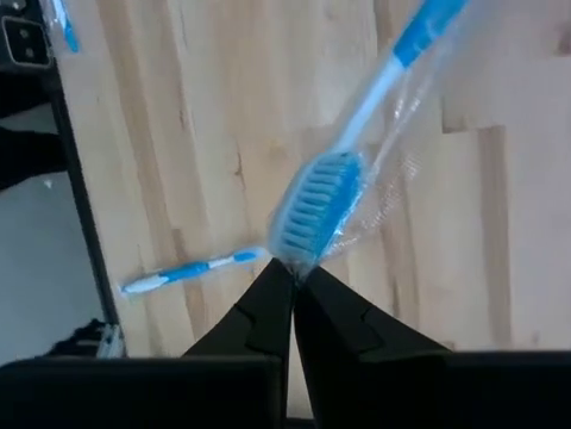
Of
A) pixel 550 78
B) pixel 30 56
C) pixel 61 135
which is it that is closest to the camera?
pixel 550 78

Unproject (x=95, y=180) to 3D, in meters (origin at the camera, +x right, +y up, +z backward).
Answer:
(-0.208, 0.037, -0.410)

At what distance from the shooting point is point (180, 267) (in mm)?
406

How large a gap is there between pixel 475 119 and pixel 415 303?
0.162m

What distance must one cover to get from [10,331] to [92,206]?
1646mm

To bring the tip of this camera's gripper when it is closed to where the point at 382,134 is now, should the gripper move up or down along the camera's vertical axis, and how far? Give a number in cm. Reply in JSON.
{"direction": "up", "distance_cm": 8.4}

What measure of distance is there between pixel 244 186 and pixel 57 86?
0.229 m

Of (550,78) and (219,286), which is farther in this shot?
(219,286)

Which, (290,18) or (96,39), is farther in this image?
(96,39)

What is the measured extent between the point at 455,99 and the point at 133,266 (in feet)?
1.166

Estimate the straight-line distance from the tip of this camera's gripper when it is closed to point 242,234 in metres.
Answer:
0.275

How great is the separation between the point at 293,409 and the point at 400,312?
0.161 meters

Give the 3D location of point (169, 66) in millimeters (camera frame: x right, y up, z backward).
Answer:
(-110, 140, -358)

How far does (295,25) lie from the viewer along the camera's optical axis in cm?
32.3

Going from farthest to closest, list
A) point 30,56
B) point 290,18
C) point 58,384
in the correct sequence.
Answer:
point 30,56 → point 290,18 → point 58,384

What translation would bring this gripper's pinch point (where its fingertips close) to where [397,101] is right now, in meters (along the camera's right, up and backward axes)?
(0.087, 0.109, -0.210)

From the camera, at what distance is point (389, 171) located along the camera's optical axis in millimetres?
333

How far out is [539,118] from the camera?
29.8cm

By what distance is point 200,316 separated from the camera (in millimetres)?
417

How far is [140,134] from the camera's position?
38.3cm

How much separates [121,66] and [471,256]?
36.7 cm

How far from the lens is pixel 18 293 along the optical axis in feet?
5.111

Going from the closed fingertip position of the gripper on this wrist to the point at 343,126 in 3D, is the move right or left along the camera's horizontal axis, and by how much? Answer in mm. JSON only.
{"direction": "right", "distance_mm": 45}

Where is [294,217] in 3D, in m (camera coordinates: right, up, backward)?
(0.002, -0.001, -0.094)

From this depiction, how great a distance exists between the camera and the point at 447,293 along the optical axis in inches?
13.59

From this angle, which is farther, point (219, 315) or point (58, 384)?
point (219, 315)

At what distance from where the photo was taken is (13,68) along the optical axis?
346mm
